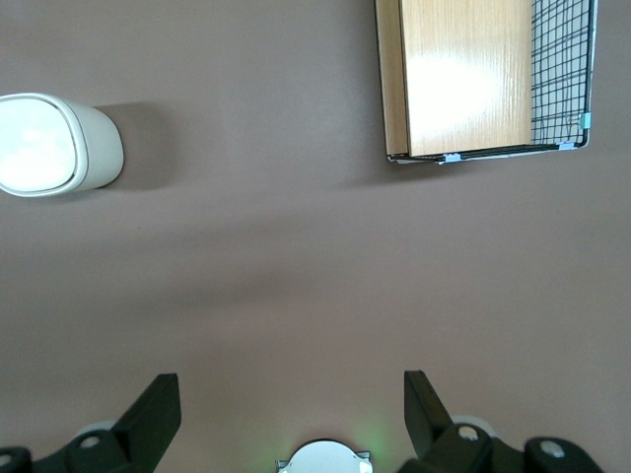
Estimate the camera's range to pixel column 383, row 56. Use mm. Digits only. 570
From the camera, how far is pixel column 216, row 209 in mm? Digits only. 647
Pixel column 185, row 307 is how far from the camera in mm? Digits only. 685
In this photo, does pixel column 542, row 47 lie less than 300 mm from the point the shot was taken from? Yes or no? No.
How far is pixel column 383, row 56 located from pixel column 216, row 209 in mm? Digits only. 361
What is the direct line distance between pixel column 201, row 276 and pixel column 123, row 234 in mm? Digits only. 150
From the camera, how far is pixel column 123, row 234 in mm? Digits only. 652
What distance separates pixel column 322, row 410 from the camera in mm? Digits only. 741
